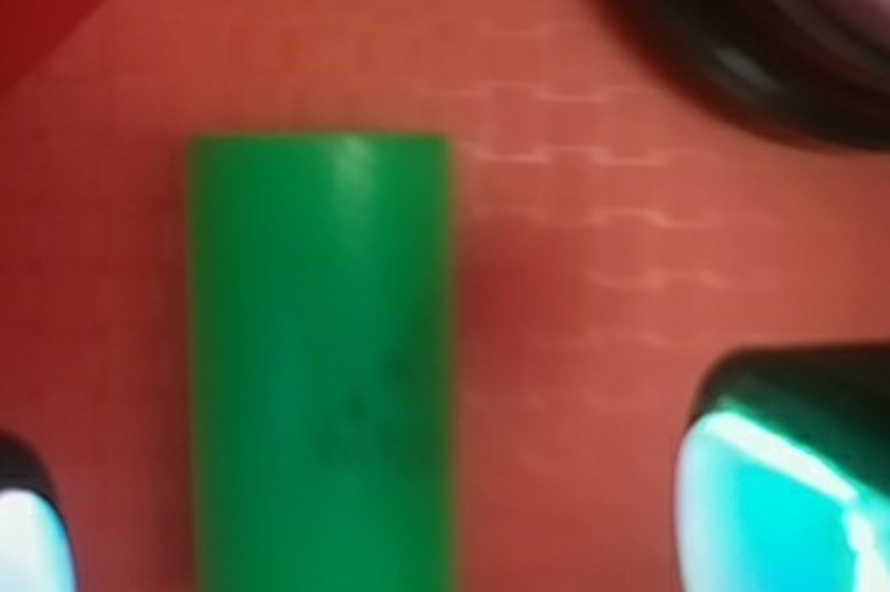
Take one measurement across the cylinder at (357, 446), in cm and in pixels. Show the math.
Physical size ~ 2.5 cm
Edge pixels: (193, 448), (449, 445)
Size in the image = sqrt((449 - 193)**2 + (448 - 445)**2) = 256 px
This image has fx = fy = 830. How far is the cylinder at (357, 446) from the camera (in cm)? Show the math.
Distance from the camera = focal length * physical size / size in the image = 830 * 2.5 / 256 = 8.1 cm
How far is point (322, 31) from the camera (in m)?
0.10
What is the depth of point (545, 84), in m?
0.10
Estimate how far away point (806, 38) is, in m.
0.09
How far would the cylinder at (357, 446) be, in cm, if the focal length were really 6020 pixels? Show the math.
Distance from the camera = focal length * physical size / size in the image = 6020 * 2.5 / 256 = 58.8 cm
